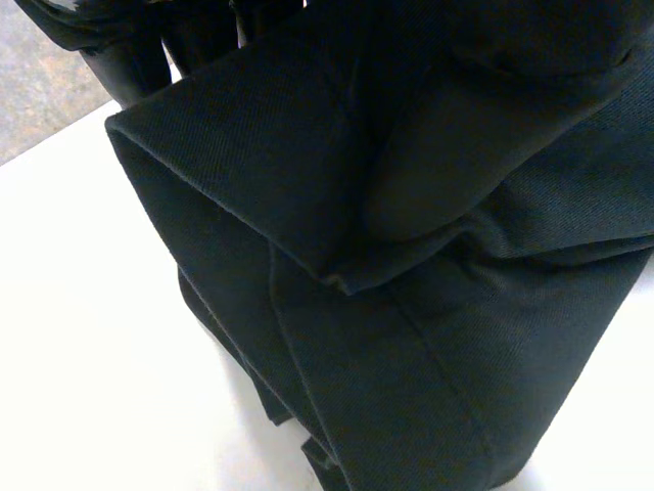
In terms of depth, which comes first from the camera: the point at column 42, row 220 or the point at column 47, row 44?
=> The point at column 42, row 220
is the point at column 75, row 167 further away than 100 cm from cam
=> No
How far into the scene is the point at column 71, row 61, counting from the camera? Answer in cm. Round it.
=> Approx. 50 cm
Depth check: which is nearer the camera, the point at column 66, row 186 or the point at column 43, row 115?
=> The point at column 66, row 186
